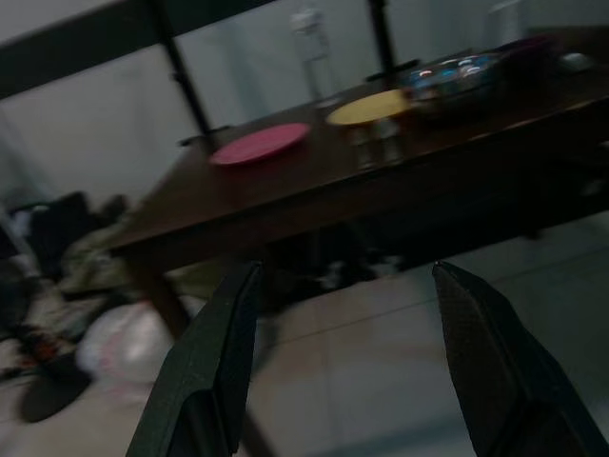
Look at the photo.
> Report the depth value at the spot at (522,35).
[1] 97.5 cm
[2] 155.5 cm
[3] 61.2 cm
[1]
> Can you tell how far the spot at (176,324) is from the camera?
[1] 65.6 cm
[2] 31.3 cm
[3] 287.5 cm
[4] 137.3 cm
[1]
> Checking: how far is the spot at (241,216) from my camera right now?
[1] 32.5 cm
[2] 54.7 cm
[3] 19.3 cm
[2]
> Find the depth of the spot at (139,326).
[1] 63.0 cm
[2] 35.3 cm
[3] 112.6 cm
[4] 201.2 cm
[3]
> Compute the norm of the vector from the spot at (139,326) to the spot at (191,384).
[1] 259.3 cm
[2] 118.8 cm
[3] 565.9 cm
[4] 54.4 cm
[2]
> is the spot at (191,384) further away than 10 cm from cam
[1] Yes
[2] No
[2]
